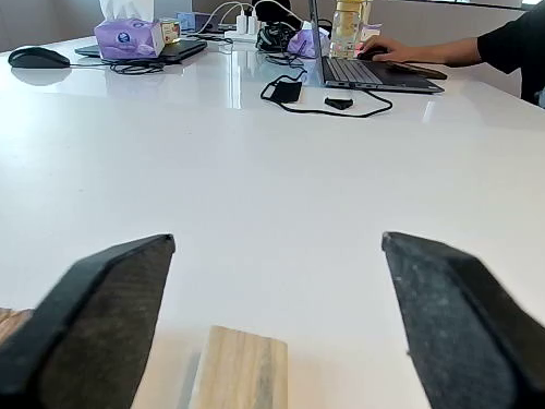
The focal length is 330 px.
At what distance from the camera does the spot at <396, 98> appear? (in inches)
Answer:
23.8
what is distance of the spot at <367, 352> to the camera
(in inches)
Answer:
6.1
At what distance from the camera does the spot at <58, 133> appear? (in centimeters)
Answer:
37.6
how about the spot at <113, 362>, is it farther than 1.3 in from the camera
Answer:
yes
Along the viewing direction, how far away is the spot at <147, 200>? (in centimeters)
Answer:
26.6
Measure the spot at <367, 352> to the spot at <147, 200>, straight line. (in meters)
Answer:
0.196
